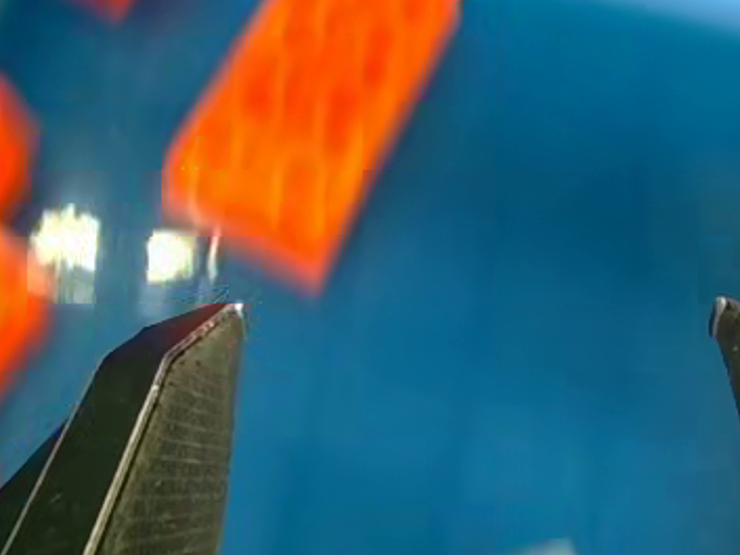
pixel (275, 279) depth from viewpoint - 0.173 metres
camera range to pixel (112, 185) - 0.177 metres
camera-to-pixel (479, 296) distance - 0.178 metres
pixel (378, 149) z-depth - 0.175 metres
